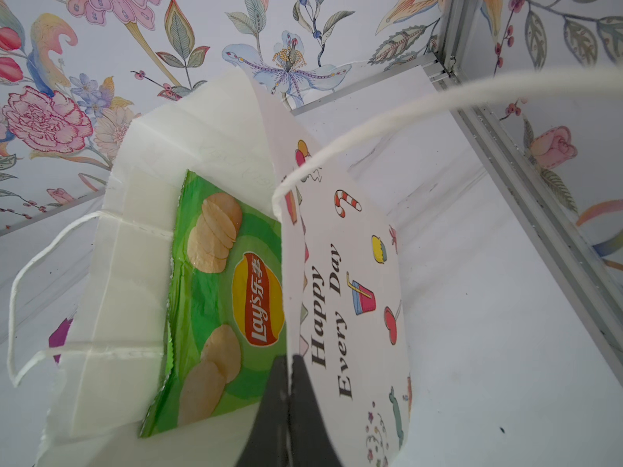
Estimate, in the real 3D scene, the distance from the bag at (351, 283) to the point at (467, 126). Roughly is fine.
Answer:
39 centimeters
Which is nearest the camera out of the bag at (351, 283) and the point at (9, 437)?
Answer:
the bag at (351, 283)
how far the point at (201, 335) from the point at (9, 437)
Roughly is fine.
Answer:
55 centimeters
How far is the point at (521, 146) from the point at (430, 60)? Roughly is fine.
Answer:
22 centimeters
